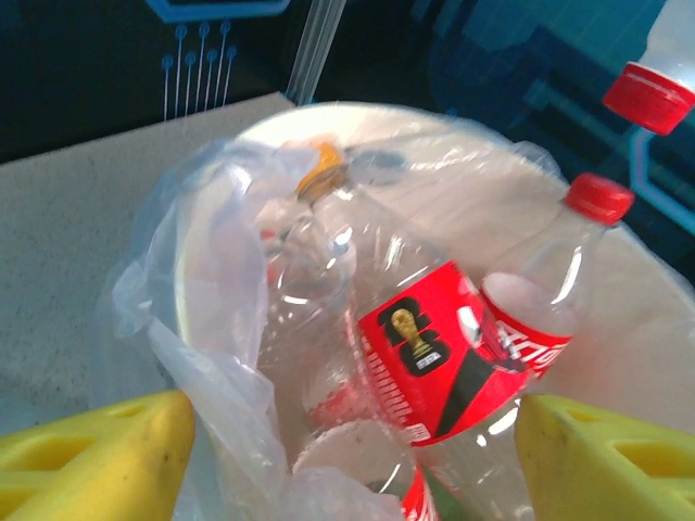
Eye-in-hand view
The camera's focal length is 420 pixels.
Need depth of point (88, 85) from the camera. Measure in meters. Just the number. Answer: 0.492
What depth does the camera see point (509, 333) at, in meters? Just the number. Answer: 0.240
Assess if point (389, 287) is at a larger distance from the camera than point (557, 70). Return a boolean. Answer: false
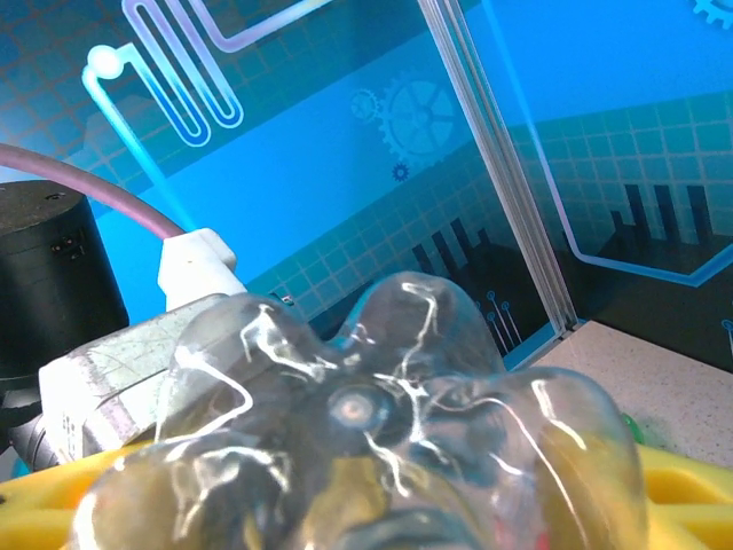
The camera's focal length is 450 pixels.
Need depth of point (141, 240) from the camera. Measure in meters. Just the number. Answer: 0.617
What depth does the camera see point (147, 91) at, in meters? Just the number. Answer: 0.604
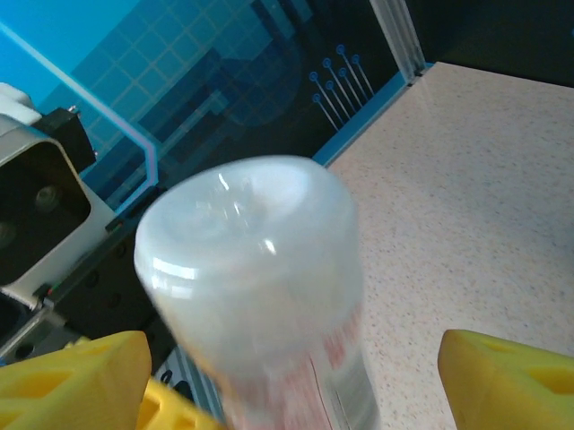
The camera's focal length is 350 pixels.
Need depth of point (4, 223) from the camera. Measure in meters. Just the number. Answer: 0.103
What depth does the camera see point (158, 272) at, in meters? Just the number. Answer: 0.070
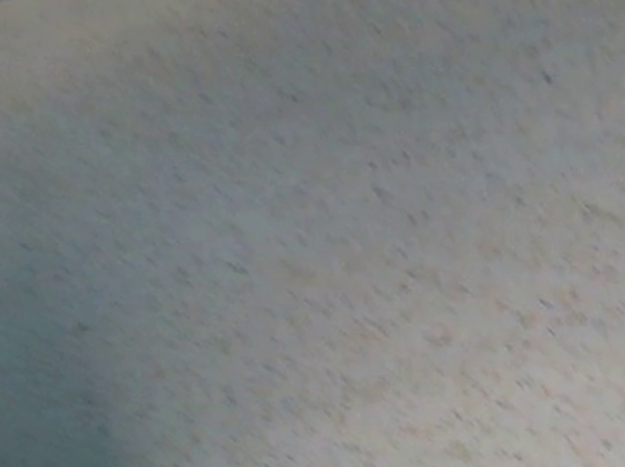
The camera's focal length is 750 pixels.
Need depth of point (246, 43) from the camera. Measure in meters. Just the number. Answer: 0.464
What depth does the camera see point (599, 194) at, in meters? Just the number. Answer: 0.370
